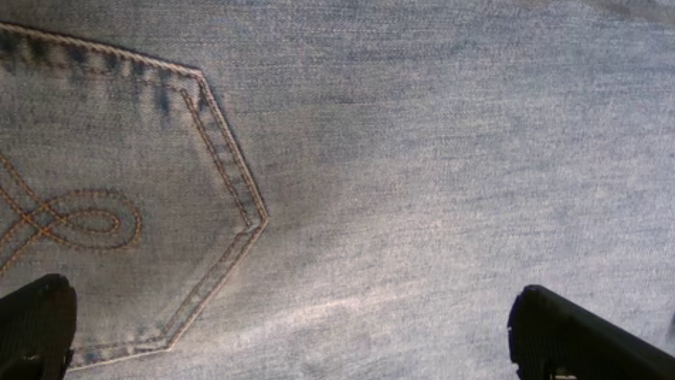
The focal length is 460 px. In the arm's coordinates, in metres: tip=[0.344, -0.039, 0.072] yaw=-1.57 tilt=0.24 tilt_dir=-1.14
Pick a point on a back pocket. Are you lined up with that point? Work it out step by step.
Back pocket: pixel (54, 179)
Going straight down, the gripper lands at: (247, 155)
Gap right in the picture ≈ -0.066 m
Gap up in the picture ≈ -0.004 m
Picture right, in the arm's axes = (cos(yaw), sin(yaw)) = (cos(-1.57), sin(-1.57)) = (0.001, -1.000)
Picture up, in the arm's axes = (-sin(yaw), cos(yaw)) = (1.000, 0.001)
Move = gap right · picture right + gap up · picture up = -0.066 · (0.001, -1.000) + (-0.004) · (1.000, 0.001) = (-0.004, 0.066) m
Goal = tip + move = (0.344, -0.039) + (-0.004, 0.066) = (0.340, 0.027) m
Length of the move = √((-0.004)² + 0.066²) = 0.066 m
Lined up (within 0.02 m)? 0.066 ≥ 0.02, so no
